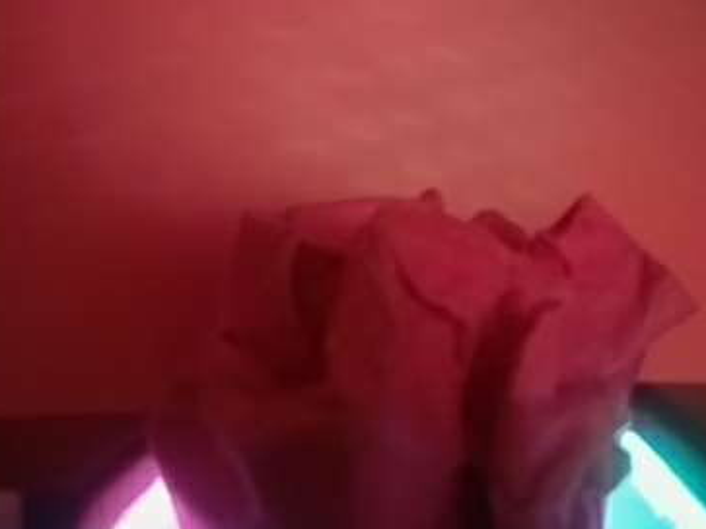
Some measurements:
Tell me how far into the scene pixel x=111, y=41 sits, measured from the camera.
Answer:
~9.4 centimetres
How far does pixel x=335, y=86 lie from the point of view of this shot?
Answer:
~10.1 centimetres
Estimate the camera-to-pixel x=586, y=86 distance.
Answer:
~10.8 centimetres
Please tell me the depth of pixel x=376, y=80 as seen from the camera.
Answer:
~10.2 centimetres
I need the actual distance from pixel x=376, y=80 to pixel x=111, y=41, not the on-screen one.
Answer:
~4.1 centimetres
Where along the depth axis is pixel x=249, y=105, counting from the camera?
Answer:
~9.9 centimetres
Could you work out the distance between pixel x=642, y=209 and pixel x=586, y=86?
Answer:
~2.4 centimetres
